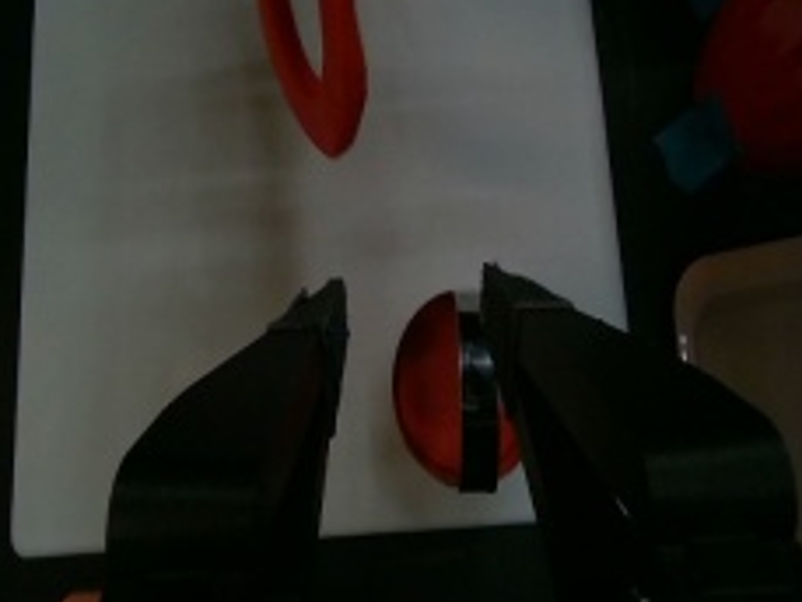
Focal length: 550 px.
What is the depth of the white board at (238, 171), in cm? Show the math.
Actual size ≈ 25.2 cm
Edge pixels: (29, 171), (607, 171)
Size in pixels = 607 − 29 = 578 px
Distance from the camera = focal length × actual size ÷ size in pixels = 550 × 25.2 ÷ 578 = 24.0 cm
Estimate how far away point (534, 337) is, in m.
0.11
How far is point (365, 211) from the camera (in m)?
0.23
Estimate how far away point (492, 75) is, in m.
0.23
